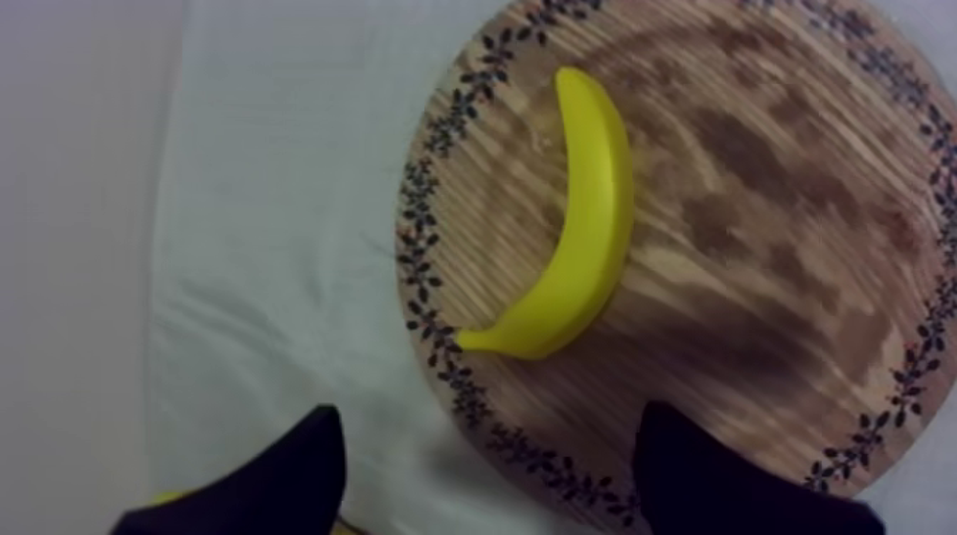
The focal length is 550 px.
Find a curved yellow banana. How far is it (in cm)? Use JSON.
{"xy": [550, 316], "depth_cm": 28.5}
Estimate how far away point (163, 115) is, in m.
0.391
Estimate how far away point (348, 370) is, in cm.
38.2
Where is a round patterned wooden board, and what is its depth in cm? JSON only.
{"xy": [772, 326], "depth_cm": 26.0}
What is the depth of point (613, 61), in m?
0.282
